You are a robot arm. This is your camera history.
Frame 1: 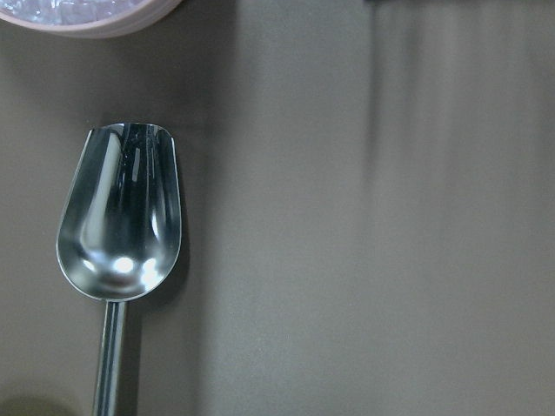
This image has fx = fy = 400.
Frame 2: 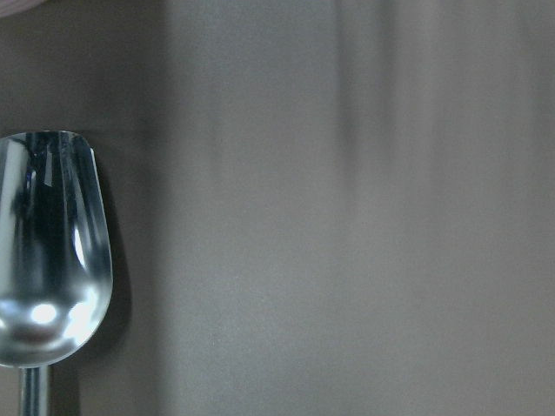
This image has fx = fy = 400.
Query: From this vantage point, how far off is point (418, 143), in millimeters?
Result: ~292 mm
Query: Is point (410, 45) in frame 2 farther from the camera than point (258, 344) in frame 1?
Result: No
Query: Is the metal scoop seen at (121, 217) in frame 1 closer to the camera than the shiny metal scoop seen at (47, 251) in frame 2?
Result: No
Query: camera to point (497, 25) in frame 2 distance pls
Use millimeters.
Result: ~289 mm
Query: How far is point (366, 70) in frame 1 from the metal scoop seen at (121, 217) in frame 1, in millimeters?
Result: ~240 mm
